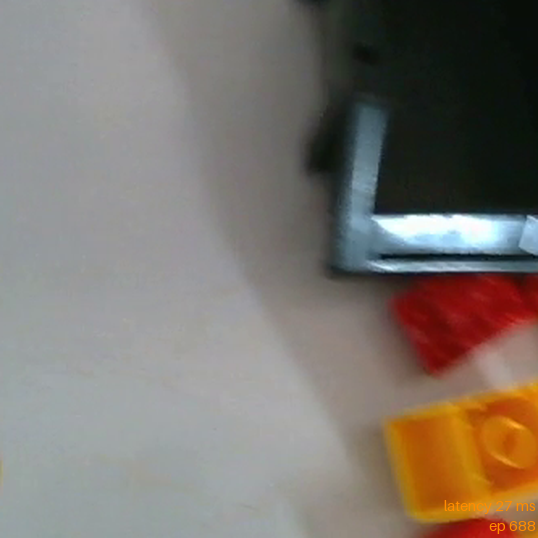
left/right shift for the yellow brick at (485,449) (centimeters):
5.5 to the right
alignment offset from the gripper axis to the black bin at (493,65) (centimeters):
8.9 to the right, then 0.2 up
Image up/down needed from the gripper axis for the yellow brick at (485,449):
down
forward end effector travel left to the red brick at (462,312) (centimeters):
12.5
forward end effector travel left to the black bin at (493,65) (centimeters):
23.5
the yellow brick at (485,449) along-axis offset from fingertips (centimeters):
7.6
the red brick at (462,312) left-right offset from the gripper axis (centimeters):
5.7 to the right
